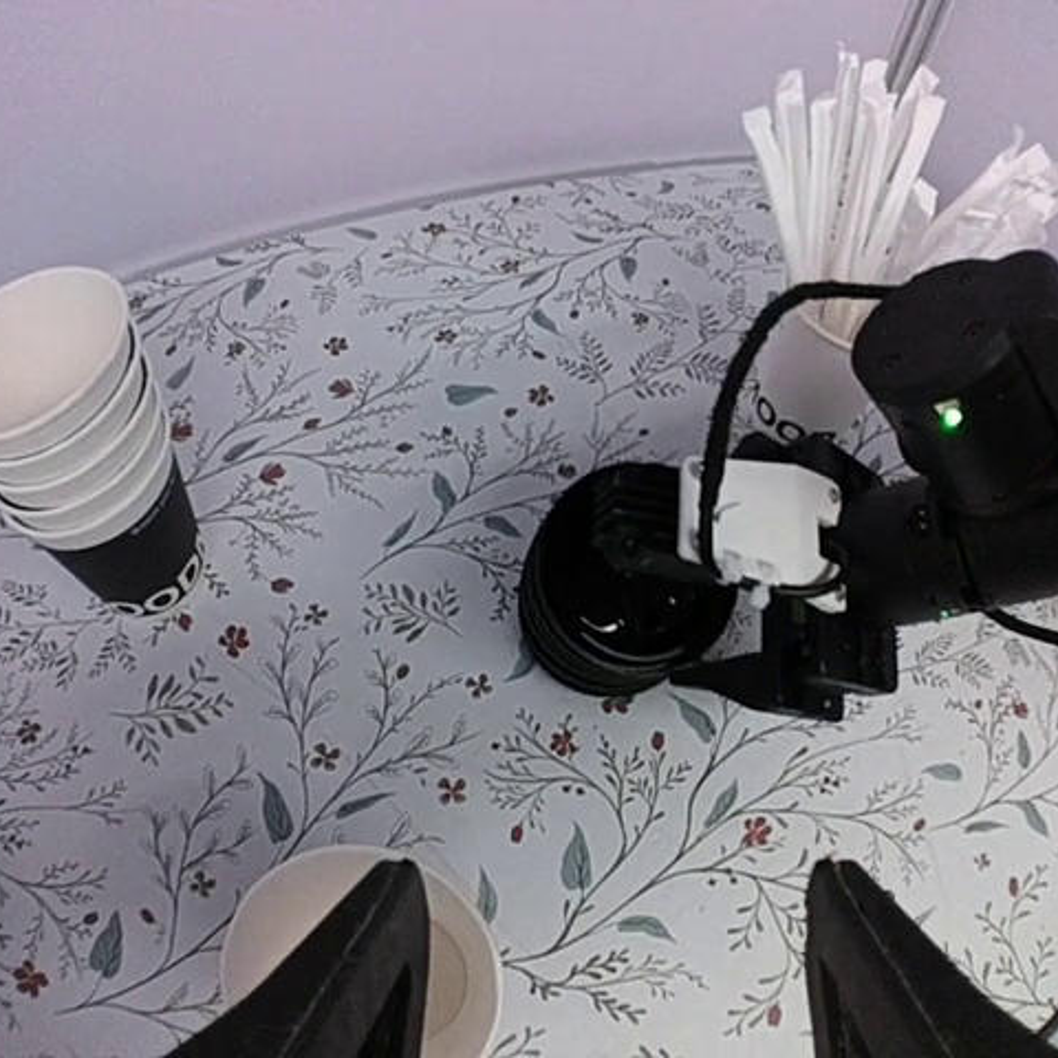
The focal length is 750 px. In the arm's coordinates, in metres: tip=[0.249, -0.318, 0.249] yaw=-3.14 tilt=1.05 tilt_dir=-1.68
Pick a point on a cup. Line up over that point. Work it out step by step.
Cup: at (276, 915)
Going straight down, the gripper lands at: (514, 944)
Gap right in the image ≈ -0.083 m
Gap up in the image ≈ -0.002 m
Image right, in the arm's axes = (cos(yaw), sin(yaw)) = (cos(-3.14), sin(-3.14)) = (-1.000, -0.002)
Image up, in the arm's axes = (-sin(yaw), cos(yaw)) = (0.002, -1.000)
Move = gap right × image right + gap up × image up = -0.083 × (-1.000, -0.002) + (-0.002) × (0.002, -1.000) = (0.083, 0.002) m
New position = tip + move = (0.249, -0.318) + (0.083, 0.002) = (0.332, -0.316) m
Distance to move = √(0.083² + 0.002²) = 0.083 m
Lined up before moving (within 0.02 m)? 0.083 ≥ 0.02, so no
